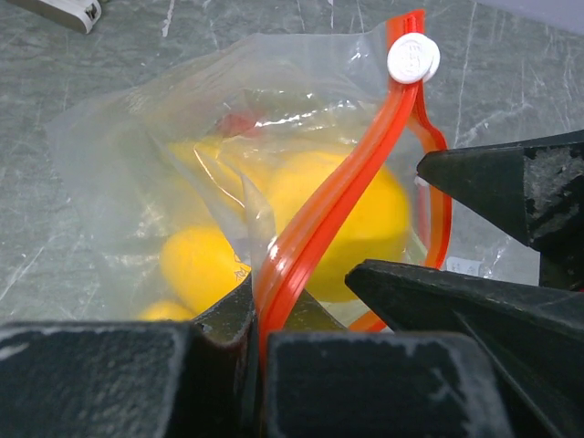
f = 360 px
**Measured from the camera, is point x=243, y=394 farther than point x=151, y=92?
a. Yes b. No**
b.

**what is distance of point x=496, y=220 to the camera
a. 0.184 m b. 0.354 m c. 1.305 m d. 0.679 m**
a.

**Tell me the distance from the camera to point x=500, y=297.
a. 0.095 m b. 0.060 m**
a.

**Looking at this photo, is point x=142, y=262 or point x=476, y=79 farther from where the picture was taken?
a. point x=142, y=262 b. point x=476, y=79**
b.

**Estimate the distance that separates point x=476, y=79 and point x=500, y=297.
a. 0.597 m b. 0.289 m**
a.

**Q: distance between point x=151, y=92 and point x=142, y=262?
a. 0.855 m b. 0.327 m c. 0.528 m d. 0.202 m**
d.

**What is the direct line distance between point x=243, y=394 and point x=75, y=24?
a. 0.489 m b. 1.051 m c. 0.228 m**
a.

**Estimate depth: point x=75, y=24.
a. 0.404 m b. 0.648 m c. 1.037 m**
a.

